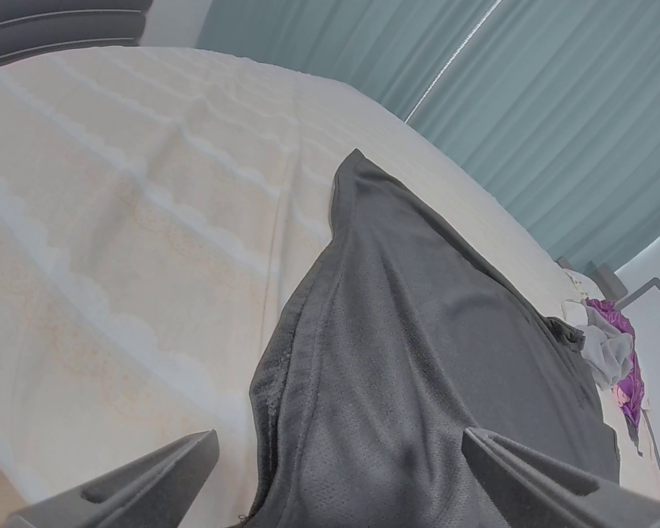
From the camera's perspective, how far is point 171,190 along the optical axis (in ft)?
0.520

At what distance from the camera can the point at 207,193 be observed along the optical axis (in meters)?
0.172

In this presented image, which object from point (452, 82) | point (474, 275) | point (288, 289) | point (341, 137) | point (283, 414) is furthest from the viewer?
point (452, 82)

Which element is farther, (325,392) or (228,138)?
(228,138)

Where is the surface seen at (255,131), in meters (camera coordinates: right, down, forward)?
(-0.079, -0.144, 0.272)

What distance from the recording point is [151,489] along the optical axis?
4.5 cm

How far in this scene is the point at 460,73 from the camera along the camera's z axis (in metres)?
1.190

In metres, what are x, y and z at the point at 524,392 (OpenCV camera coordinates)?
(0.188, 0.117, 0.199)

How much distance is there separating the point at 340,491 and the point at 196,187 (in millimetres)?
192

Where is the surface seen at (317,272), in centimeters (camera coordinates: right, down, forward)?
(-0.8, 0.5, 16.8)

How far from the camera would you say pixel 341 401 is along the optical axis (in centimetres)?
10.9

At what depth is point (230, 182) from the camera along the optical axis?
7.51 inches

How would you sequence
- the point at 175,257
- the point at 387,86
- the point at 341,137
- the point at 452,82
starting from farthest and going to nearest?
the point at 387,86 > the point at 452,82 > the point at 341,137 > the point at 175,257

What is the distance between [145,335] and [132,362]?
0.013 meters

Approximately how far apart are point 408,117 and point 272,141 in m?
1.432

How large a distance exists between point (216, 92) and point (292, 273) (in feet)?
0.999

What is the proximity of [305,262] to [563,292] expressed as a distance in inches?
37.20

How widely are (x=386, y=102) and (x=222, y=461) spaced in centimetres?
171.1

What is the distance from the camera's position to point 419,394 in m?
0.133

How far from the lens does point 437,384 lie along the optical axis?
0.469 ft

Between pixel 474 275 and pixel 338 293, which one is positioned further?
pixel 474 275

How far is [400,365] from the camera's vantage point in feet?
0.455
